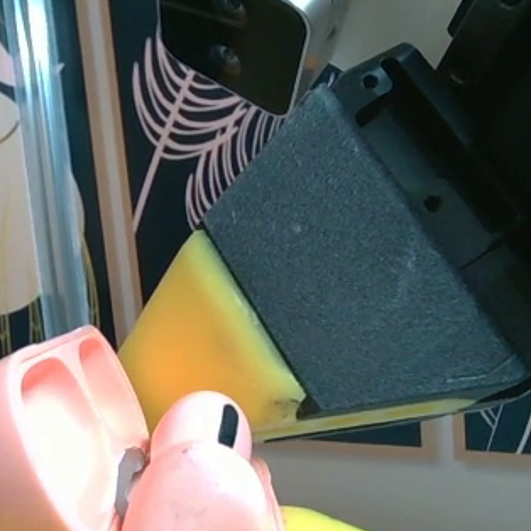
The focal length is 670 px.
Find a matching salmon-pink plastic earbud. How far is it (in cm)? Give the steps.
Position in the image: (195, 523)
Endpoints: (133, 484), (269, 518)
Size in pixels = √((269 - 133)² + (518 - 484)²) = 140 px
True size ≈ 1.4 cm
Depth = focal length · true size / size in pixels = 670 · 1.4 / 140 = 6.7 cm
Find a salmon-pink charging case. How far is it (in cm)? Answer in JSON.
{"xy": [29, 443], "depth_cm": 6.4}
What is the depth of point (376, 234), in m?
0.106
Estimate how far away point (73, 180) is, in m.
0.809
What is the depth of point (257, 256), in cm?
10.6
